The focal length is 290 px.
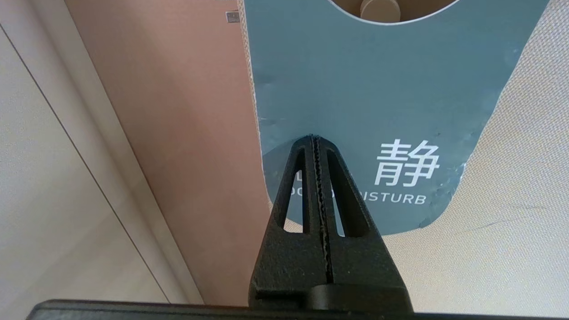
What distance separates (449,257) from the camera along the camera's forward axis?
8.51 inches

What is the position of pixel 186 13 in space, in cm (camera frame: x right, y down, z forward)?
(-11.0, -16.4, 32.1)

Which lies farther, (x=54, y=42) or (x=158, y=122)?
(x=158, y=122)

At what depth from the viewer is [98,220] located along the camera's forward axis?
16.69 inches

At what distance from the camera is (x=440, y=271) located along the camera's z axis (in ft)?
0.747

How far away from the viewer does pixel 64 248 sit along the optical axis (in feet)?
1.254

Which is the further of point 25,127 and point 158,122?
point 158,122

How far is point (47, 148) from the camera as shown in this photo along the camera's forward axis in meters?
0.345

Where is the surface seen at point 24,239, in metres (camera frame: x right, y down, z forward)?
(-0.307, 0.094, 0.336)

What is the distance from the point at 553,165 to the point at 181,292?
71.8cm

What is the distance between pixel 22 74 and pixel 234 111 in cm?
23.3

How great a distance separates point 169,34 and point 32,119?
18.2 centimetres

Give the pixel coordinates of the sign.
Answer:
(378, 101)

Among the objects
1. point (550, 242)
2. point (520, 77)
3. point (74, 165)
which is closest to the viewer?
point (520, 77)

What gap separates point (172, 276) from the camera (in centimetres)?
62.7

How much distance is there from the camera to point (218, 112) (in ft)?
1.307

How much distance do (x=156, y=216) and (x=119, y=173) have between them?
0.514 ft

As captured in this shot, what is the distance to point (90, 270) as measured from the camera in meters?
0.424
